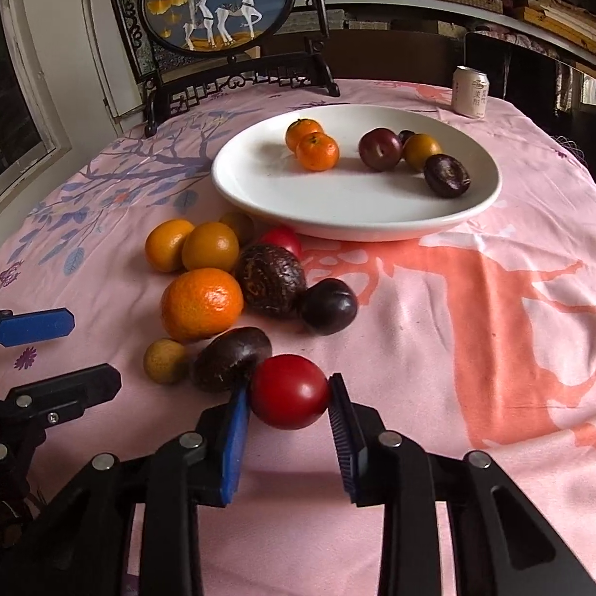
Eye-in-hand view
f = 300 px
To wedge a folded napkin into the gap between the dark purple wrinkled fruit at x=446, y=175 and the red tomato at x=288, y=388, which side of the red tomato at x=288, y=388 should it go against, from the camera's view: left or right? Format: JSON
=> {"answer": "right"}
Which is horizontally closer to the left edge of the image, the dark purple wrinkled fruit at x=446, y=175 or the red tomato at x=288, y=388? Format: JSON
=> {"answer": "the red tomato"}
